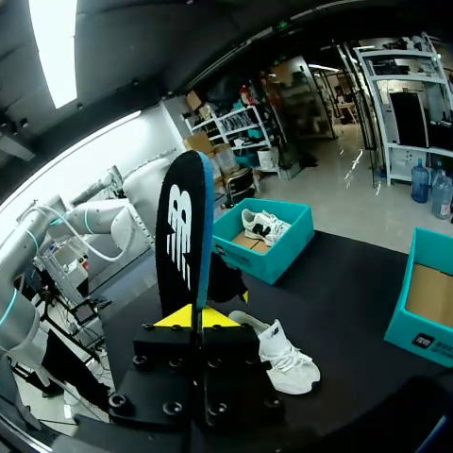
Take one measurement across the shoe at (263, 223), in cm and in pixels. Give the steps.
Real size ≈ 11.9 cm
Opposite edges: (257, 238), (268, 213)
Size in the image = √((268 − 257)² + (238 − 213)²) = 27 px
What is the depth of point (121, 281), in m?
1.257
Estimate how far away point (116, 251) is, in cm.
160.3
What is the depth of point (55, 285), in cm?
199.9
